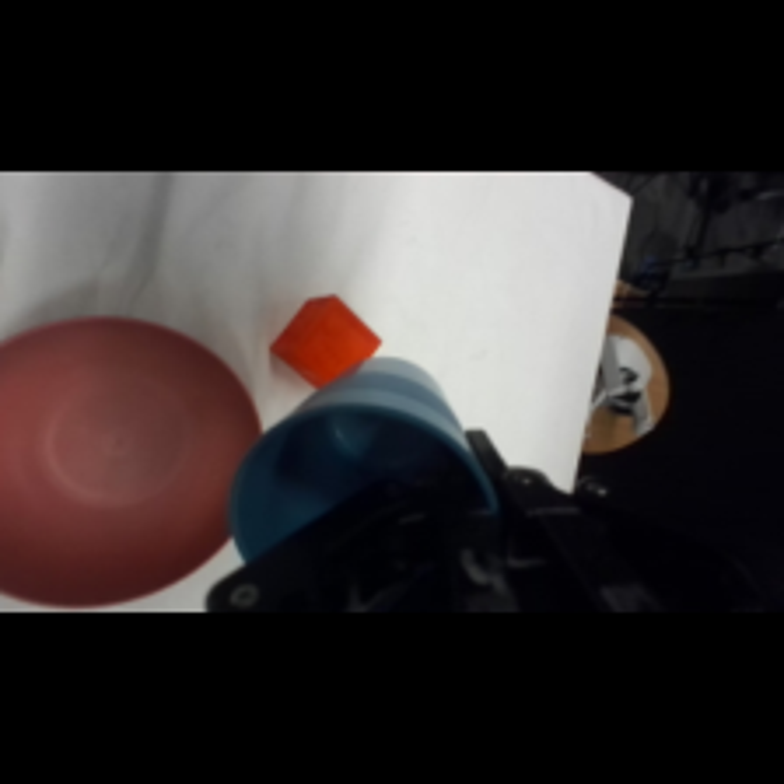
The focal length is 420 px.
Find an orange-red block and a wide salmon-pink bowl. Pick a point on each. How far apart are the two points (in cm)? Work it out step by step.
Orange-red block: pixel (323, 337), depth ≈ 32.0 cm
Wide salmon-pink bowl: pixel (124, 442), depth ≈ 30.2 cm
Gap in the image plane ≈ 15.9 cm
Depth gap = 32.0 - 30.2 = 1.8 cm
Distance = √(gap in the image plane² + depth gap²) = √(15.9² + 1.8²) = 16.0 cm
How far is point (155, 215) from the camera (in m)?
0.299
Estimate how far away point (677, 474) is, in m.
0.993
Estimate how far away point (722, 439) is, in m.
0.960
